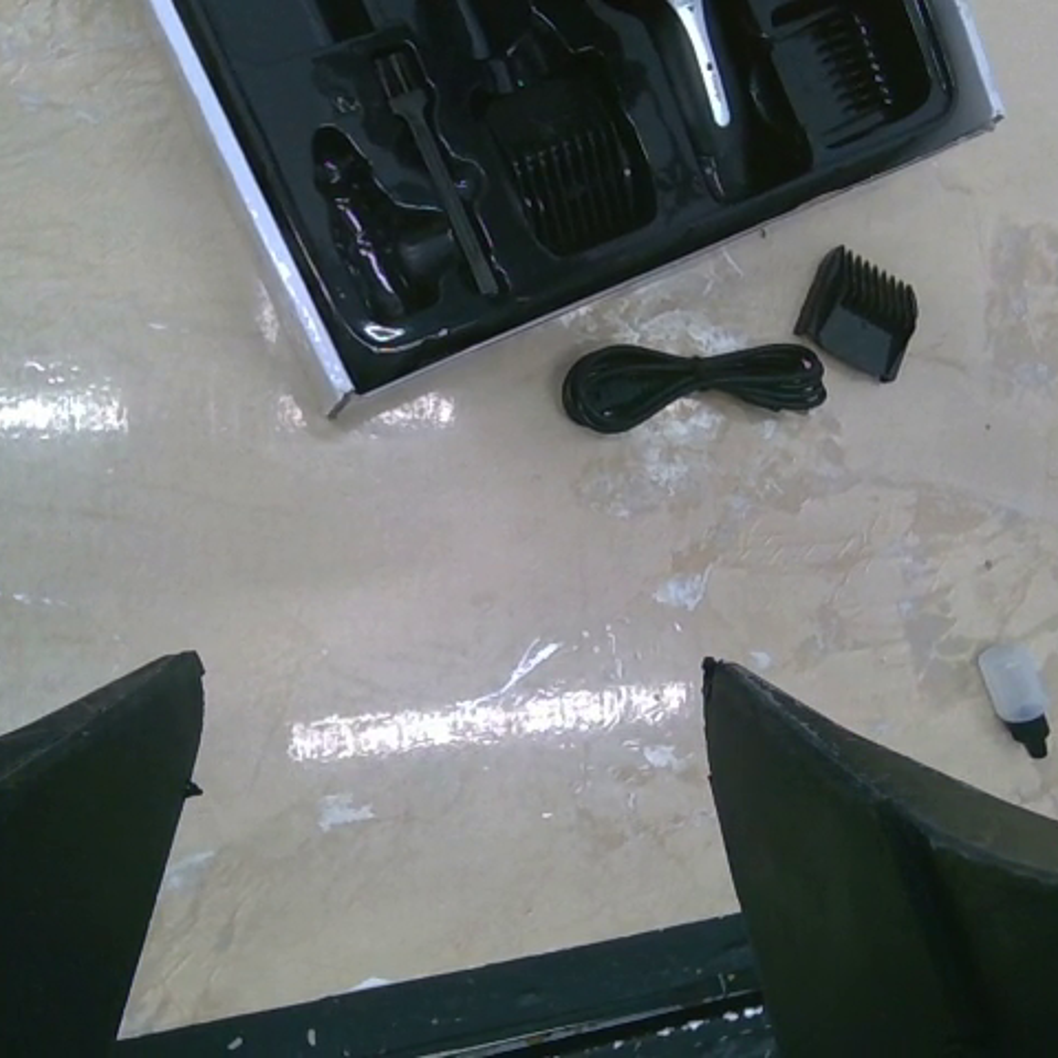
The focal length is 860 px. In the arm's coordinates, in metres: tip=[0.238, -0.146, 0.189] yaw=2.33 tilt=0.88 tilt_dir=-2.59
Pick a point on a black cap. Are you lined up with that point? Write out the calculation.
Black cap: at (1034, 732)
Spot straight below the gripper: (351, 608)
Offset right in the picture ≈ 0.306 m
Offset up in the picture ≈ -0.060 m
Picture right, in the arm's axes = (cos(yaw), sin(yaw)) = (cos(2.33), sin(2.33)) = (-0.688, 0.725)
Picture up, in the arm's axes = (-sin(yaw), cos(yaw)) = (-0.725, -0.688)
Move = offset right × picture right + offset up × picture up = 0.306 × (-0.688, 0.725) + (-0.060) × (-0.725, -0.688) = (-0.167, 0.263) m
New position = tip + move = (0.238, -0.146) + (-0.167, 0.263) = (0.071, 0.117) m
Distance to move = √((-0.167)² + 0.263²) = 0.312 m
Lined up (within 0.02 m)? 0.312 ≥ 0.02, so no
